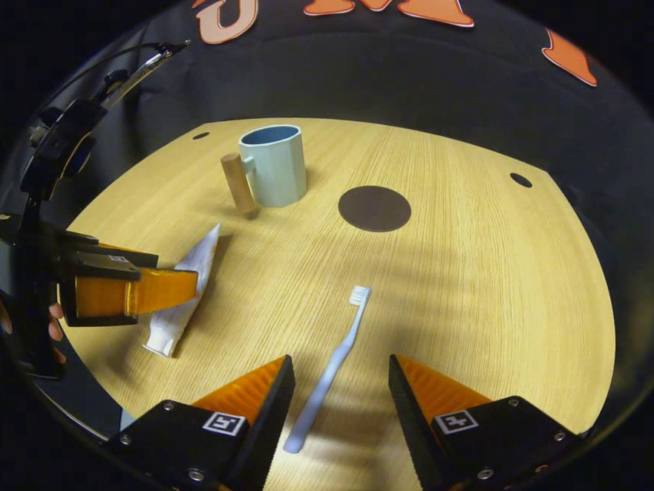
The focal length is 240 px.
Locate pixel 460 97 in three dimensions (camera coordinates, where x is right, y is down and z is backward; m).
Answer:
(0.261, -0.348, -0.337)

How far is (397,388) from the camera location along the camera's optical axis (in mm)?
101

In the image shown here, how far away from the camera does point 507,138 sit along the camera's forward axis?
1.156ft

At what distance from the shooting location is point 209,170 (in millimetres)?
366

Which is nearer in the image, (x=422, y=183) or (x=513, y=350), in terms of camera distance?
(x=513, y=350)

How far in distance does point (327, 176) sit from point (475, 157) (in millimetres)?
298

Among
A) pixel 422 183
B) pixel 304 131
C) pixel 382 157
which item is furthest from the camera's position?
pixel 304 131

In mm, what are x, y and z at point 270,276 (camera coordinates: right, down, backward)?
(-50, 31, -207)

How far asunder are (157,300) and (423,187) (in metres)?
0.32

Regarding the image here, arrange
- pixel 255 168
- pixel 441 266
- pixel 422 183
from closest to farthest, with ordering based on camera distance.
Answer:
pixel 441 266 < pixel 255 168 < pixel 422 183

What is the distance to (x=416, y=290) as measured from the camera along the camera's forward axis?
188 mm

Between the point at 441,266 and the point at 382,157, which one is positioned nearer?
the point at 441,266

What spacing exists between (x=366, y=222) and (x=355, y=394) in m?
0.18

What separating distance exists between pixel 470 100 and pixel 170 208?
584 mm

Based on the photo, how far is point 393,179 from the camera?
0.996 ft

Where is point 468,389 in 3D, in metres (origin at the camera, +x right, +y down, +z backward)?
(0.066, 0.076, -0.078)

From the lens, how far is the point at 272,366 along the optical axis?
0.397 feet

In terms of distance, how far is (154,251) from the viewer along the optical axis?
0.24m

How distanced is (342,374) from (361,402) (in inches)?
1.08

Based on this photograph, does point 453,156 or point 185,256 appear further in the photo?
point 453,156

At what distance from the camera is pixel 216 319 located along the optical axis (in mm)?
179

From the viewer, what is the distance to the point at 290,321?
0.18m

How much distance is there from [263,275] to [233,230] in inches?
3.17
